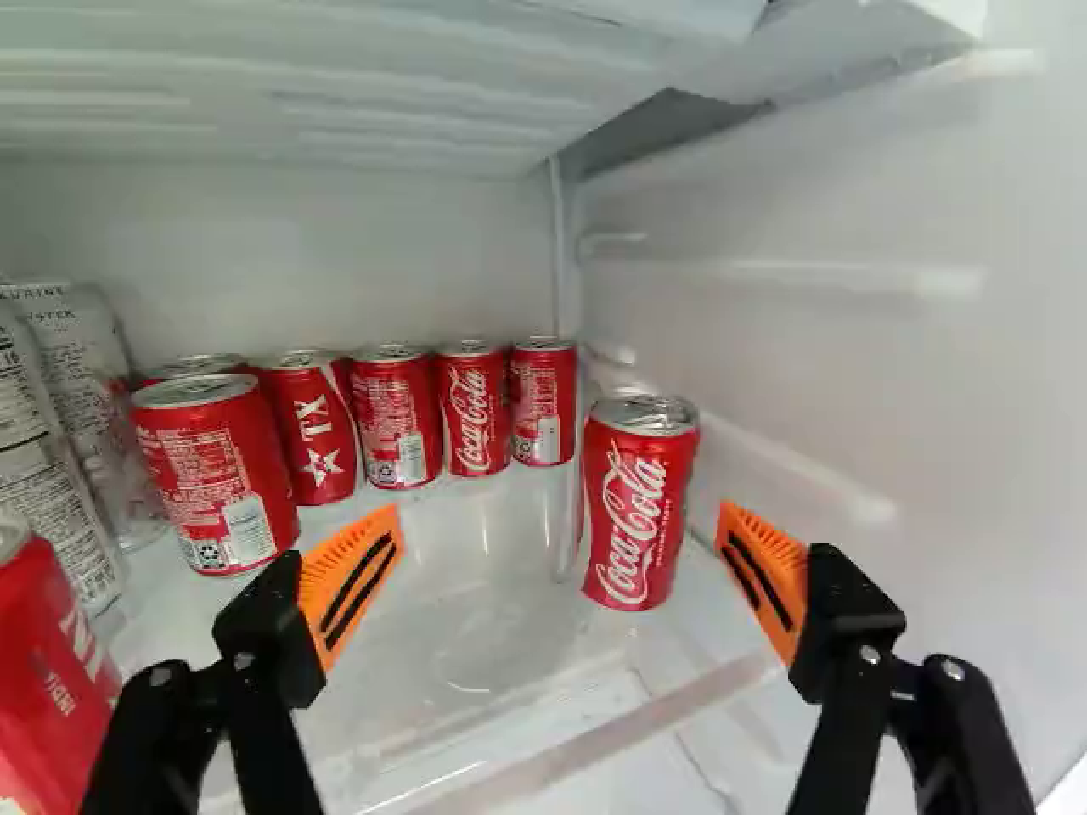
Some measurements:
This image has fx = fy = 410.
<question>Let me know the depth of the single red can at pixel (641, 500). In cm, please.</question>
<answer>Close to 17.6 centimetres.</answer>
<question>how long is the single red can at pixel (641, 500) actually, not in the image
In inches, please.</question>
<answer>close to 4.2 inches</answer>
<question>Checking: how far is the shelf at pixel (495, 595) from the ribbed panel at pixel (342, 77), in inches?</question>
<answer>It's about 15.5 inches.</answer>
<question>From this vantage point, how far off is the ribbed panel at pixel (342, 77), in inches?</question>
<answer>It's about 5.4 inches away.</answer>
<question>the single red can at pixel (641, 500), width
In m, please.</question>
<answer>Best guess: 0.044 metres.</answer>
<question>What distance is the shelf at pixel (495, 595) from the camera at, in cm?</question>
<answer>That's 40.3 centimetres.</answer>
